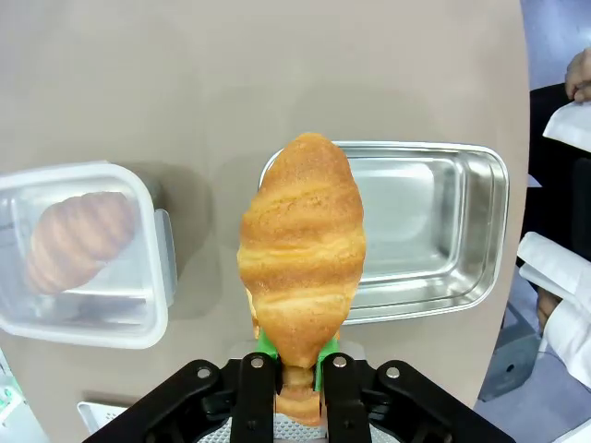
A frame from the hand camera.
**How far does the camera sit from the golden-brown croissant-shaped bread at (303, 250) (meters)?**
0.11 m.

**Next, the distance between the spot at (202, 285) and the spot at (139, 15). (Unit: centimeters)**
24 cm.

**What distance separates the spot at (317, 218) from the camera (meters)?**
0.11 m.

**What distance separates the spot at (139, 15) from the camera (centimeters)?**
21 cm.

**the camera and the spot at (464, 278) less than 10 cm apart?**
No.

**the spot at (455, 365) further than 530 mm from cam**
No.

